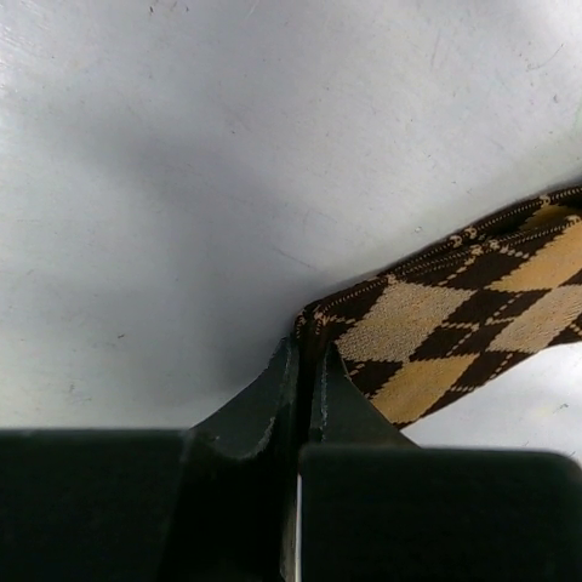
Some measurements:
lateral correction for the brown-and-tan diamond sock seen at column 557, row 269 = Right.
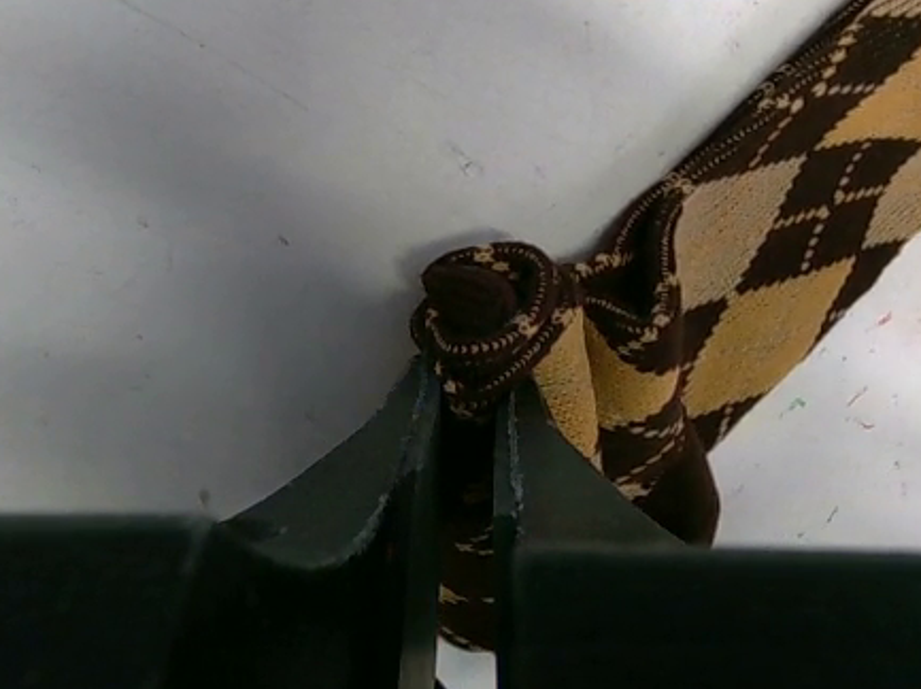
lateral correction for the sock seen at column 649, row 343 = Right.
